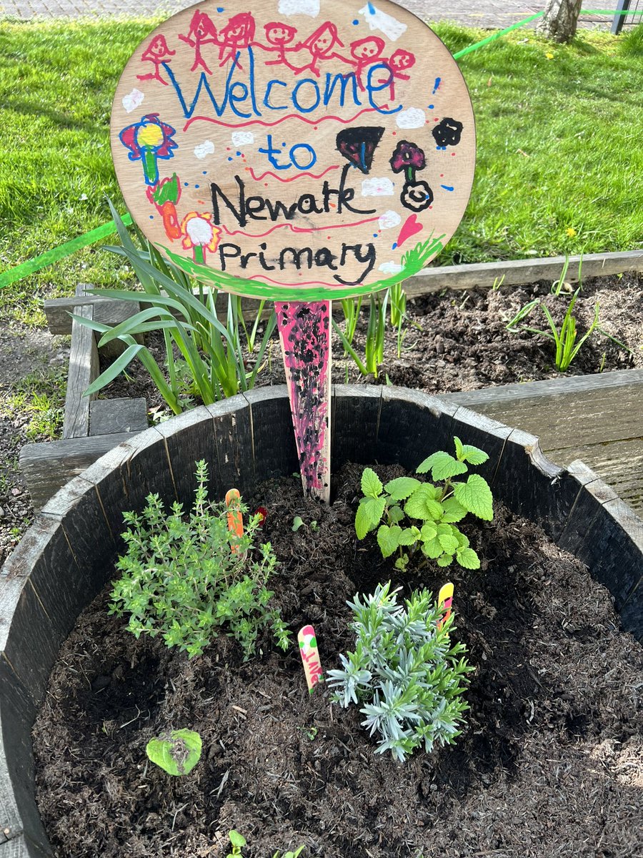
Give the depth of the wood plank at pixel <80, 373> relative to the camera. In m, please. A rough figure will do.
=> 1.53 meters.
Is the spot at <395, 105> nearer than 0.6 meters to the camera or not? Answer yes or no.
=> No.
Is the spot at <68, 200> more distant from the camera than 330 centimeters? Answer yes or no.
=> No.
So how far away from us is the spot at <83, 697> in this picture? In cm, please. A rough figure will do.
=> 109 centimeters.
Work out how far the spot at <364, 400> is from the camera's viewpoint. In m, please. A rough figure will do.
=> 1.28 meters.
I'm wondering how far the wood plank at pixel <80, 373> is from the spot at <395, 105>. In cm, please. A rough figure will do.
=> 78 centimeters.
